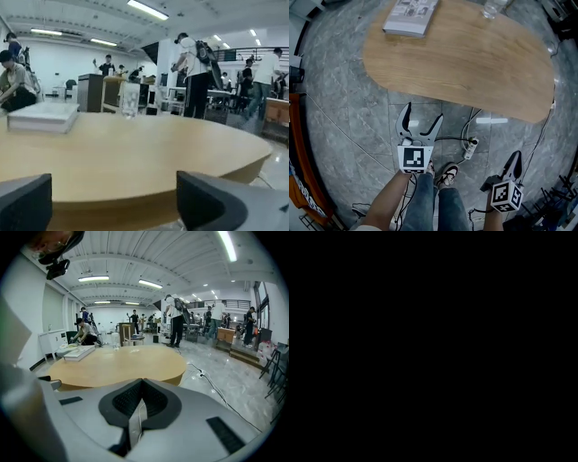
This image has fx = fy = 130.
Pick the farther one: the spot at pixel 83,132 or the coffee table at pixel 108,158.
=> the spot at pixel 83,132
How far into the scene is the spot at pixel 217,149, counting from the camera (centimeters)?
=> 33.8 centimetres
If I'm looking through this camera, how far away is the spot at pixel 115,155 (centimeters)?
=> 24.2 centimetres
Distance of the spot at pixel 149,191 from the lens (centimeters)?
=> 16.2 centimetres
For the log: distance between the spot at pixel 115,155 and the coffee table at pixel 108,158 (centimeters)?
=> 2.0 centimetres
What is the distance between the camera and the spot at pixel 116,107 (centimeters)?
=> 127.2 centimetres
